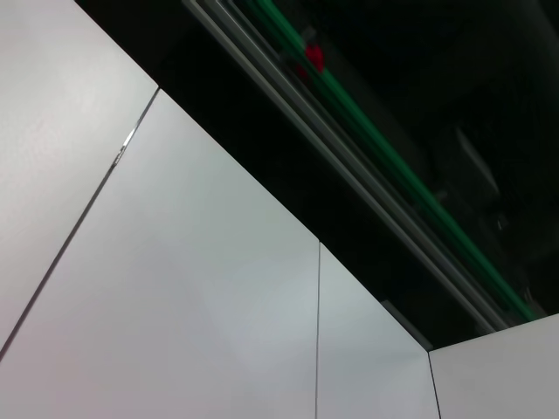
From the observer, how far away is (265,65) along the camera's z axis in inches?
83.40

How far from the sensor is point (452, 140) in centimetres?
264.3

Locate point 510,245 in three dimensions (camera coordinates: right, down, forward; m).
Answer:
(1.339, 0.187, 3.042)

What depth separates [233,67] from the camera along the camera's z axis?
2231 millimetres

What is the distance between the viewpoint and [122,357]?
529mm

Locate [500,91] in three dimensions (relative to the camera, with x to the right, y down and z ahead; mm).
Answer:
(1050, -567, 2498)

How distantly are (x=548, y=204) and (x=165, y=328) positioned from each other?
2775 millimetres

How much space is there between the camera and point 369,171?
238.0cm

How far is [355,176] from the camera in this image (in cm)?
239.6

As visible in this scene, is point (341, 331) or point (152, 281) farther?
point (341, 331)

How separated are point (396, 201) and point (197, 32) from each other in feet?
3.72

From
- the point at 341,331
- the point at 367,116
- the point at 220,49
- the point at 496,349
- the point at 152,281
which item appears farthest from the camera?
the point at 367,116

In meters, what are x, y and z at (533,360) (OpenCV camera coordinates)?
(0.493, 0.283, 1.022)

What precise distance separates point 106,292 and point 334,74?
1.98 metres

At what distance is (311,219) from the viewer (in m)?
2.76

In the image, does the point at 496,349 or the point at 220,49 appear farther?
the point at 220,49

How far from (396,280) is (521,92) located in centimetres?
113.4

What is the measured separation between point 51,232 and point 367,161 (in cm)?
197.1

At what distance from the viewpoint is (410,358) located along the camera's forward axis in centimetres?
107.0

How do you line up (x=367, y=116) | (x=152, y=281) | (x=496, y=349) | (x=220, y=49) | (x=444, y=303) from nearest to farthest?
(x=152, y=281)
(x=496, y=349)
(x=220, y=49)
(x=367, y=116)
(x=444, y=303)

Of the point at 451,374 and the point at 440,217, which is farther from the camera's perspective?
the point at 440,217

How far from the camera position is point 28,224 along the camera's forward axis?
526 mm

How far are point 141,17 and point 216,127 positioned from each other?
1.885 feet
